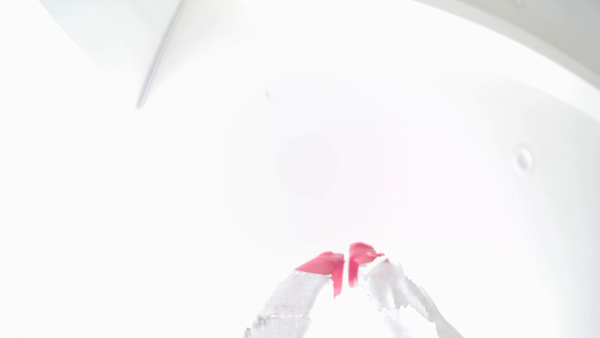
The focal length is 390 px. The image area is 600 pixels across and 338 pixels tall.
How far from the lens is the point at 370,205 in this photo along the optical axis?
209 millimetres

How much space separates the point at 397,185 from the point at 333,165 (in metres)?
0.037

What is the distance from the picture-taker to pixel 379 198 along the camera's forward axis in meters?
0.209

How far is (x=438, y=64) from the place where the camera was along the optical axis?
0.215 meters

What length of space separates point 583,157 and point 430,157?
128 mm

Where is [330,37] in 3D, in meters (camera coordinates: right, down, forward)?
(0.009, -0.081, 0.211)

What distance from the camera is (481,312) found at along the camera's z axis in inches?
8.20

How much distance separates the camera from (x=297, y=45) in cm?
21.0

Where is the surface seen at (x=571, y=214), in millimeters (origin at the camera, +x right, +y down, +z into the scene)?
(178, 26, 210)

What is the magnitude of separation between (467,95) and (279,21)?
0.121 meters

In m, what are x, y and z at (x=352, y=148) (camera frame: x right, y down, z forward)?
(0.020, -0.016, 0.210)

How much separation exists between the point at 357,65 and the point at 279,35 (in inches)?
1.90

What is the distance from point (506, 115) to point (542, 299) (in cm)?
13.0

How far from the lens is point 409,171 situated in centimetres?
21.1

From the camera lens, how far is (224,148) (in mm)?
205

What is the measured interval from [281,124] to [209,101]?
1.69 inches

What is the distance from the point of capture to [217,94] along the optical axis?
206 millimetres

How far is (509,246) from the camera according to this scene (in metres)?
0.211
